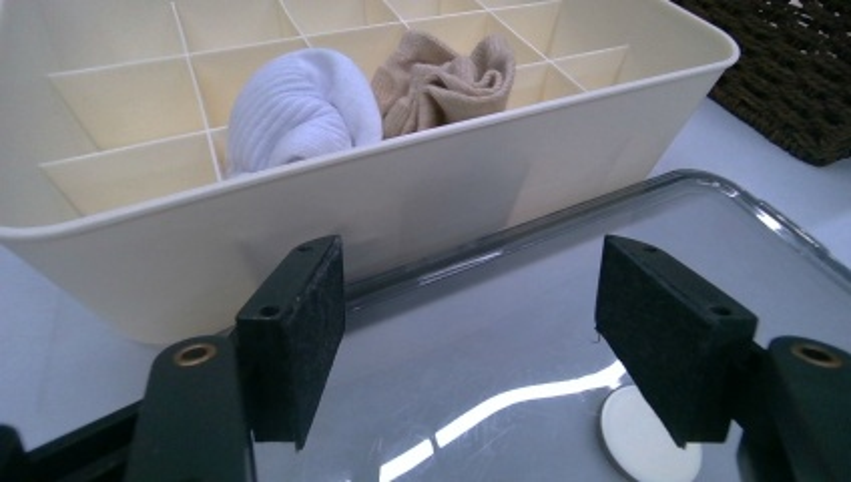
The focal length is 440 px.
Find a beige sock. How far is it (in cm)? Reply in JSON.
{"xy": [438, 87], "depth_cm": 15.8}
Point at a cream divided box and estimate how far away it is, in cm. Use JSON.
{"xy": [157, 237], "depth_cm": 12.1}
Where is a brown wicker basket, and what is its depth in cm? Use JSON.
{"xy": [783, 89], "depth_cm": 27.0}
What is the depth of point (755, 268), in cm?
21.4
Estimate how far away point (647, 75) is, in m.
0.243
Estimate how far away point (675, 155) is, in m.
0.267
